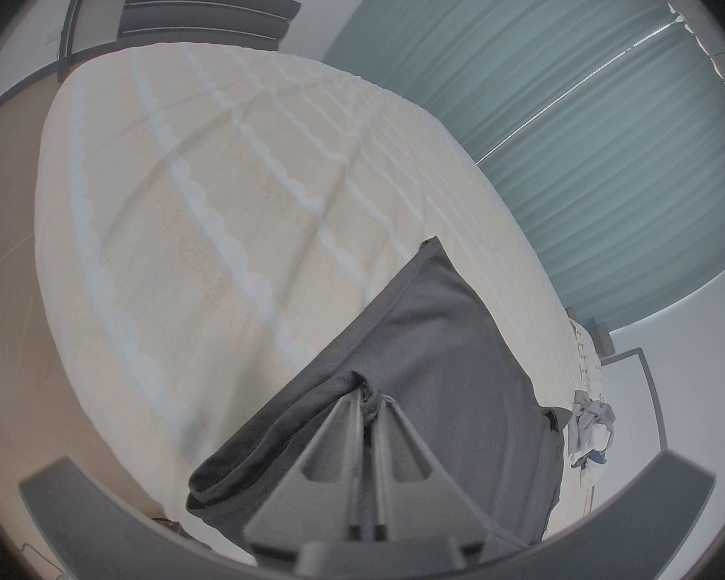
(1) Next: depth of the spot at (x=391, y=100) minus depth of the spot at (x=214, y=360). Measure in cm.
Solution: 45.0 cm
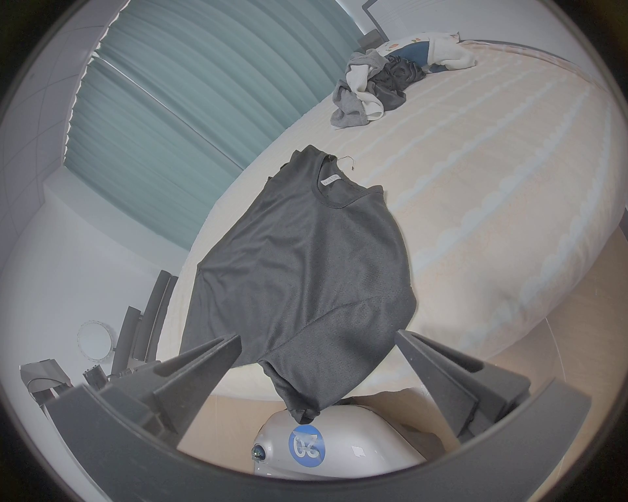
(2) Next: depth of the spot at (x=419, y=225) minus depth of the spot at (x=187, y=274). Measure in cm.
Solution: -59.9 cm
